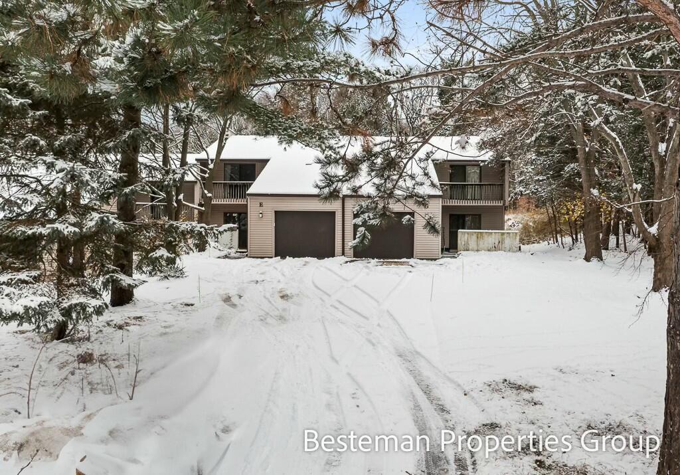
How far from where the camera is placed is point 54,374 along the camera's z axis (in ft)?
13.0

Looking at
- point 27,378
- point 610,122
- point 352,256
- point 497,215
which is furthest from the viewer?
point 497,215

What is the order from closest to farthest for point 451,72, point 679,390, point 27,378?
point 679,390 < point 451,72 < point 27,378

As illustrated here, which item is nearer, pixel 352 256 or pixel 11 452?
pixel 11 452

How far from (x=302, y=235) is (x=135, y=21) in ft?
43.0

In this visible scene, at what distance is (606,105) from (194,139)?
61.5 feet

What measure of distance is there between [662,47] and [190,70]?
7.19 metres

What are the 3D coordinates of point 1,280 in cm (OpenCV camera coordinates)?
(-293, 37, 334)

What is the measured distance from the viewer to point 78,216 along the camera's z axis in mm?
4160

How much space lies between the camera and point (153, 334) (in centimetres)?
531

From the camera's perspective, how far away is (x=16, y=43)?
2.58 m

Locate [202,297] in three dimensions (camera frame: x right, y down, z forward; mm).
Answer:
(-2708, 1194, 7617)

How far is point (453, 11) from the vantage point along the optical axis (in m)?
3.29

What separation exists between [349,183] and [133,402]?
3161mm

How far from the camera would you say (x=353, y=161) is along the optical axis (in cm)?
455

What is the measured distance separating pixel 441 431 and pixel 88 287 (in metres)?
3.75

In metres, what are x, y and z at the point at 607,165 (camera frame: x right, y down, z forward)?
(9.94, -2.67, 14.34)

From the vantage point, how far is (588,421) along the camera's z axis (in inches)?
132

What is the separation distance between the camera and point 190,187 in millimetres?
19594

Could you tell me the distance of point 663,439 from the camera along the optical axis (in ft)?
7.92

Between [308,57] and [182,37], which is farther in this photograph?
[308,57]

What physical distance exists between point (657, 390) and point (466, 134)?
174 inches

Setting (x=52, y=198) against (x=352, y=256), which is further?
(x=352, y=256)
